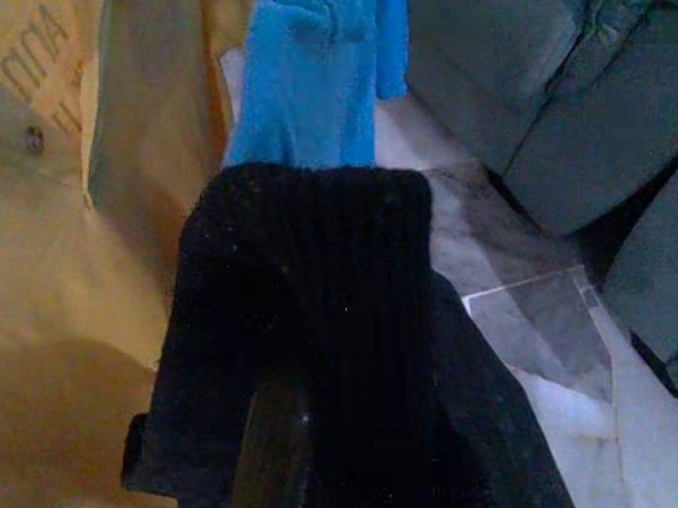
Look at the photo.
**Question:** For this image, determine the depth of the point at 175,424. Answer in inches. Answer in a sentence.
**Answer:** From the lens, the point at 175,424 is about 3.5 in away.

**Question:** which is deeper the black garment at 335,328 or the point at 457,270
Answer in a sentence.
**Answer:** Of the black garment at 335,328 and the point at 457,270, the one farther from the camera is the point at 457,270.

**Question:** Say which is more distant from the camera: the point at 497,318 or the point at 266,89. Answer in a sentence.
**Answer:** Checking the point at 497,318 against the point at 266,89, the farther from the camera turns out to be the point at 497,318.

**Question:** depth of the point at 499,312
Answer in inches. Answer in a sentence.
**Answer:** In camera coordinates, the point at 499,312 has a depth of 33.5 in.

